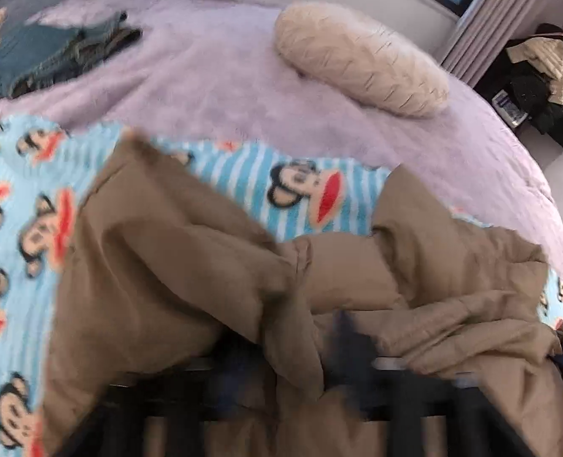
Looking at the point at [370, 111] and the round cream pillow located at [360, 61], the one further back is the point at [370, 111].
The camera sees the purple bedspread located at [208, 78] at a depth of 319mm.
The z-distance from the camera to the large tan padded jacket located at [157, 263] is 72mm.
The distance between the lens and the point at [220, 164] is 216mm.
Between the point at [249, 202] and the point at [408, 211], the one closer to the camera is the point at [408, 211].
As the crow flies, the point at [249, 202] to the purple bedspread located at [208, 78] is 239mm.
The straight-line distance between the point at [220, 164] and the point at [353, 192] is 123mm.
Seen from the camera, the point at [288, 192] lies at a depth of 216mm.
